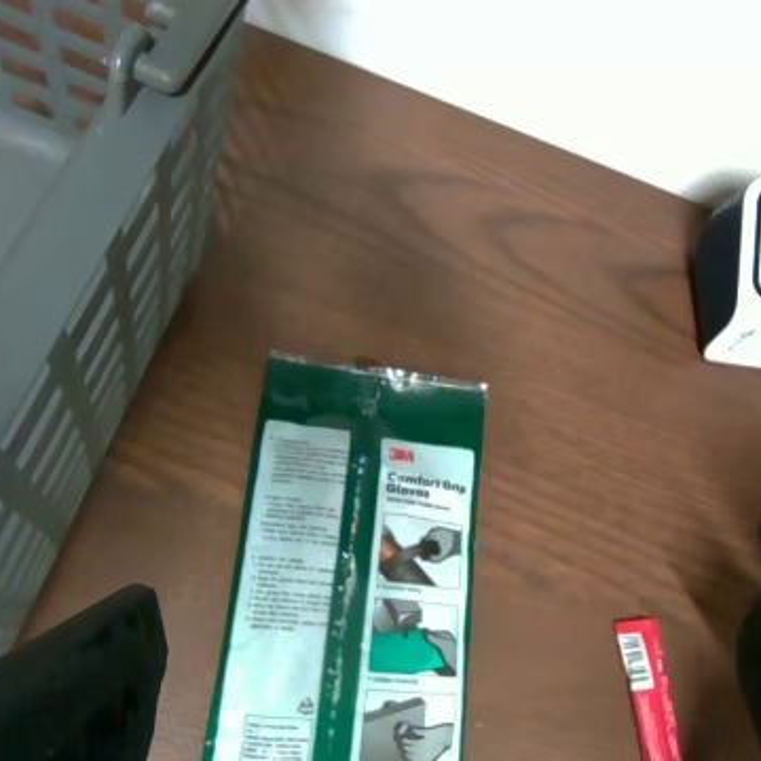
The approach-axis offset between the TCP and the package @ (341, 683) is 194 millimetres.
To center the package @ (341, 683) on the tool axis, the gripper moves 59 millimetres to the left and 243 millimetres down.
